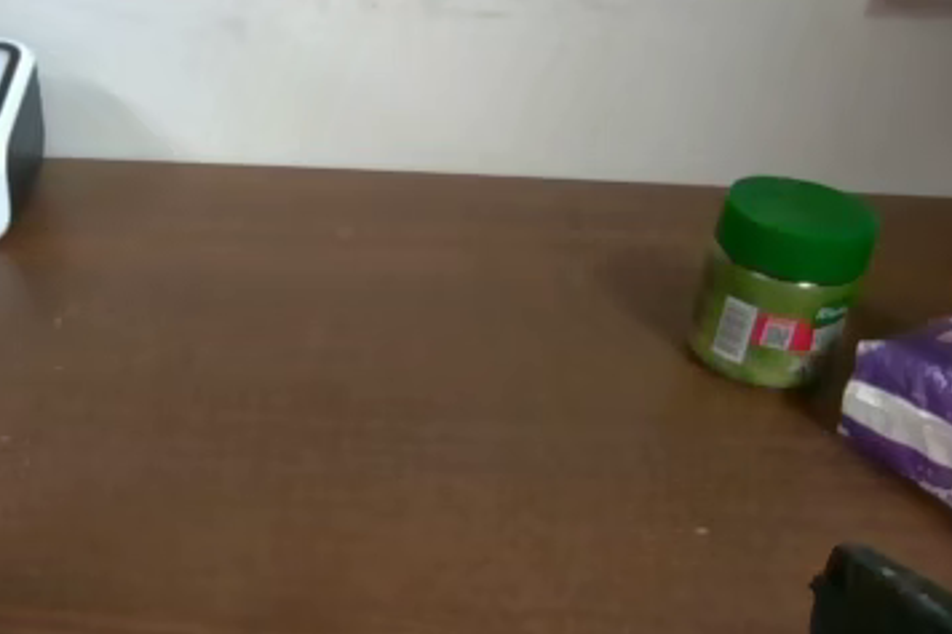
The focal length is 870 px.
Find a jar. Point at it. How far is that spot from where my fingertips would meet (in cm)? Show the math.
Where the fingertips would meet: at (362, 591), depth ≈ 9.5 cm
Jar: at (795, 231), depth ≈ 37.5 cm
Forward = object depth − fingertip depth = 37.5 − 9.5 = 28.0 cm
Right of the fingertips ≈ 18.7 cm
Down from the fingertips ≈ -5.3 cm
Straight-line distance = √(forward² + right² + down²) = √(28.0² + 18.7² + (-5.3)²) = 34.1 cm
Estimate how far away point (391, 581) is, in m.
0.309
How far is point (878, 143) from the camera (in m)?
0.610
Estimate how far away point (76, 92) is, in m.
0.603
